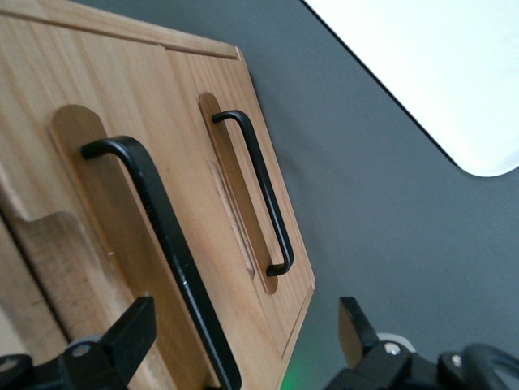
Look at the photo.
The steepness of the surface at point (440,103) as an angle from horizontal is 1 deg.
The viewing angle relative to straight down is 29 deg.
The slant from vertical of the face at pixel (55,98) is 2 deg.
